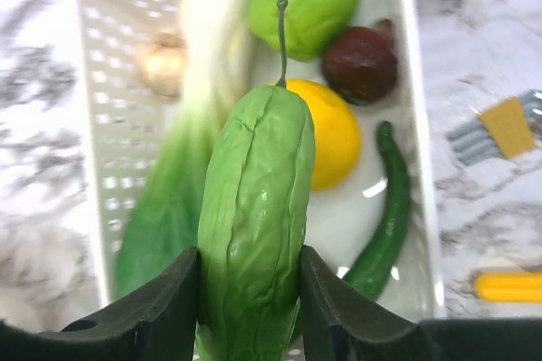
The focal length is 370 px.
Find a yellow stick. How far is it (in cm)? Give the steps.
Location: (521, 284)
Edge pixels: (519, 272), (519, 301)
Size in pixels = 301 - 272 = 29 px
Real size ≈ 1.7 cm
Distance = focal length × real size / size in pixels = 370 × 1.7 / 29 = 21.7 cm
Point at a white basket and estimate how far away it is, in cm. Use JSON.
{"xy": [97, 121], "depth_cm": 24.7}
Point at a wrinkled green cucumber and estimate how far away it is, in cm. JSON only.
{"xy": [251, 224], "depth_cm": 12.9}
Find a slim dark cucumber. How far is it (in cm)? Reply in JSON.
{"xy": [386, 215], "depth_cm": 23.6}
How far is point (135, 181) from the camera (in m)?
0.274
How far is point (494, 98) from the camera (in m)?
0.231
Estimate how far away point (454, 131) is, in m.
0.238
